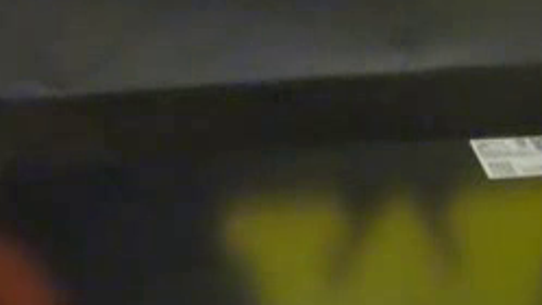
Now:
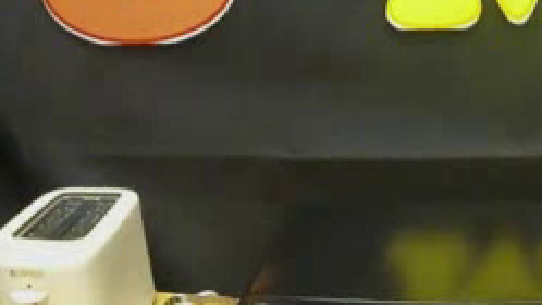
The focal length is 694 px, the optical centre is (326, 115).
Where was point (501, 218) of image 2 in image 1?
[389, 167]
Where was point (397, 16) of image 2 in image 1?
out of view
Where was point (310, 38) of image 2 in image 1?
out of view
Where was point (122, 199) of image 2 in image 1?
out of view
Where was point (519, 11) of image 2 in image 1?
out of view
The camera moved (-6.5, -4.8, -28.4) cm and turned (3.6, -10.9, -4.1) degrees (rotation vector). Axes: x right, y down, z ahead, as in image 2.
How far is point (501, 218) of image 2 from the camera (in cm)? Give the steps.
In image 1: (389, 167)
Lens distortion: too large to triangulate
Depth by eye ≈ 54.9 cm
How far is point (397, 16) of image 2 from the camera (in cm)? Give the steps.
In image 1: out of view, so can't triangulate
Depth by eye ≈ 78.0 cm
